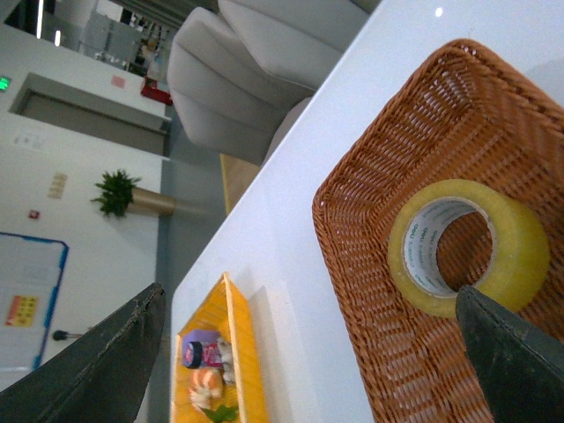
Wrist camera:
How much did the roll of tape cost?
I can't tell from the photo.
Which is farther out, the basket at column 371, row 177 or the spot at column 545, row 327?
basket at column 371, row 177
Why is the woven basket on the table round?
It isn't round; it has straight sides.
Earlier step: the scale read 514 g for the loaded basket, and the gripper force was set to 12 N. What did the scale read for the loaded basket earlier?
The scale read 514 g for the loaded basket.
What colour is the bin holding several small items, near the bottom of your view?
Yellow-orange.
